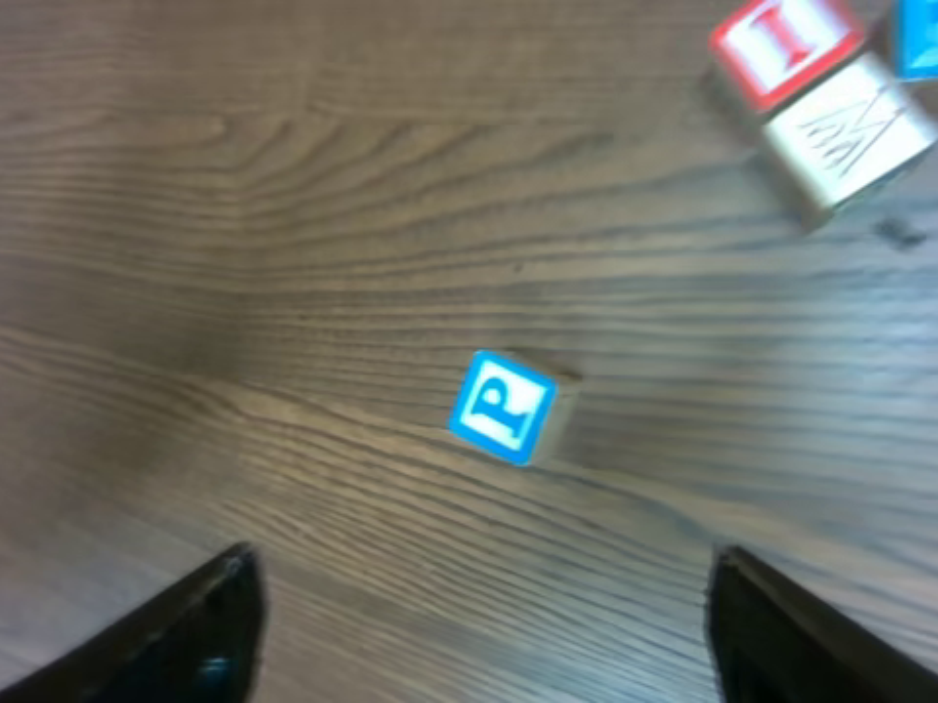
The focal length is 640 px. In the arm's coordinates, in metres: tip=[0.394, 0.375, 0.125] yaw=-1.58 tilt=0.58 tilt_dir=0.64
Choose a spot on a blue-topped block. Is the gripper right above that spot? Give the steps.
Blue-topped block: at (516, 399)
Spot straight below the gripper: (627, 461)
Gap right in the picture ≈ -0.030 m
Gap up in the picture ≈ 0.022 m
Picture right, in the arm's axes = (cos(yaw), sin(yaw)) = (cos(-1.58), sin(-1.58)) = (-0.009, -1.000)
Picture up, in the arm's axes = (-sin(yaw), cos(yaw)) = (1.000, -0.009)
Move = gap right × picture right + gap up × picture up = -0.030 × (-0.009, -1.000) + 0.022 × (1.000, -0.009) = (0.022, 0.030) m
Goal = tip + move = (0.394, 0.375) + (0.022, 0.030) = (0.416, 0.405) m
Length of the move = √(0.022² + 0.030²) = 0.037 m
Lined up (within 0.02 m)? 0.037 ≥ 0.02, so no
